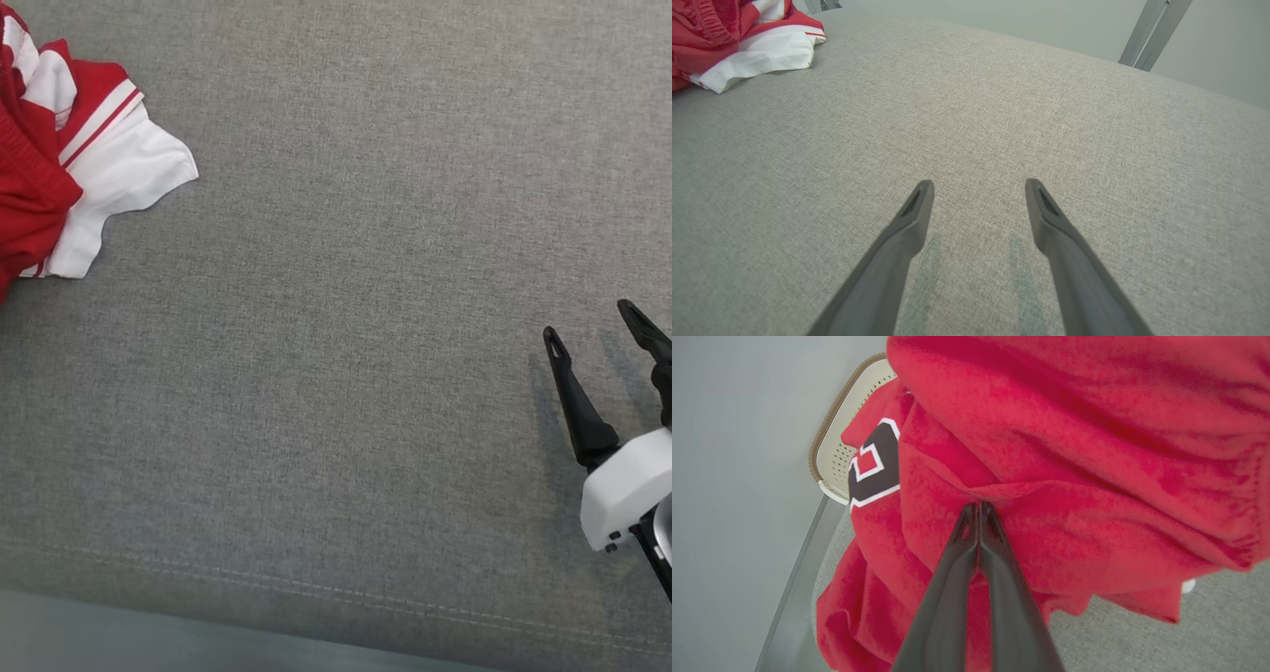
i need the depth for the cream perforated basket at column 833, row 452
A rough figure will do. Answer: Approximately 19 inches.
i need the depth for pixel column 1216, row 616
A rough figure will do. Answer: Approximately 5 inches.
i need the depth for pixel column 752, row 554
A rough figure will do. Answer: Approximately 16 inches.
